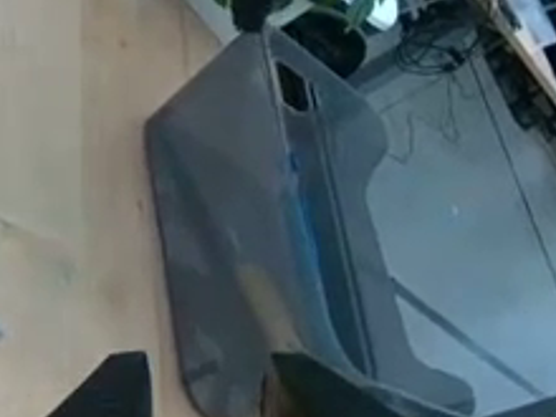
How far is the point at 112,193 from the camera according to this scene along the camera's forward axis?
1.275 feet

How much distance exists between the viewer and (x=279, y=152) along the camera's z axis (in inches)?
15.32

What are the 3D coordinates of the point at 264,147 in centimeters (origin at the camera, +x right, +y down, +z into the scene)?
(-0.8, -2.9, 39.6)

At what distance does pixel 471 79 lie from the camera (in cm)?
482.0

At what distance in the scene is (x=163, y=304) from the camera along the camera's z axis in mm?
386

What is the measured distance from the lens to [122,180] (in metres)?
0.401

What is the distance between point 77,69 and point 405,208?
9.380 ft

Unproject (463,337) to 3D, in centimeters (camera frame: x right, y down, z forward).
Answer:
(64.8, 46.7, 309.0)

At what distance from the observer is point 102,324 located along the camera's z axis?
0.341 metres

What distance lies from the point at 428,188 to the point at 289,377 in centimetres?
350.9

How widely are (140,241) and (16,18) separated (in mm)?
124

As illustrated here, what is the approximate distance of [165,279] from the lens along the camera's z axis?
1.300 feet

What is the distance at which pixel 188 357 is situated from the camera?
14.68 inches

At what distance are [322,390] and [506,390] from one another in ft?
10.799

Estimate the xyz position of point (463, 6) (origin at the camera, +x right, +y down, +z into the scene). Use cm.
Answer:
(56.6, -63.6, 274.0)

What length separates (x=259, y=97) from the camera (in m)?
0.407

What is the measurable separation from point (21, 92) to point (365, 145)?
247 millimetres

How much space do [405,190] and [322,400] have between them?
324.7 cm
